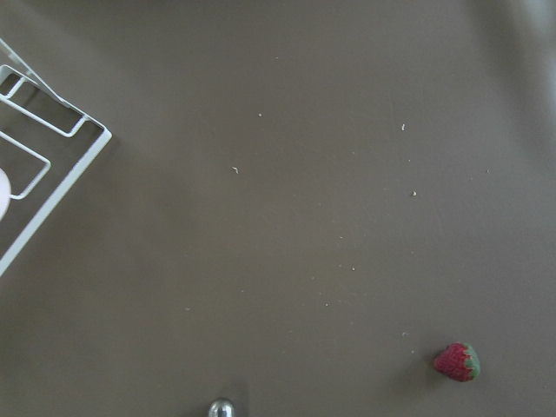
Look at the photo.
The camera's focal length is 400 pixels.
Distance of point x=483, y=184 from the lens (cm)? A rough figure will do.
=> Close to 40cm.
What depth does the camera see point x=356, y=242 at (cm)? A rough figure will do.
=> Estimated at 39cm.
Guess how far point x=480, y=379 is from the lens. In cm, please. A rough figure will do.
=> Depth: 36cm.
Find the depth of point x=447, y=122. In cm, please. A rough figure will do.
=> 42cm, roughly.
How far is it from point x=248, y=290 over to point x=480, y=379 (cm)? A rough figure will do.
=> Just about 22cm.
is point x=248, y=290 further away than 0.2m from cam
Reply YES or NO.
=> YES
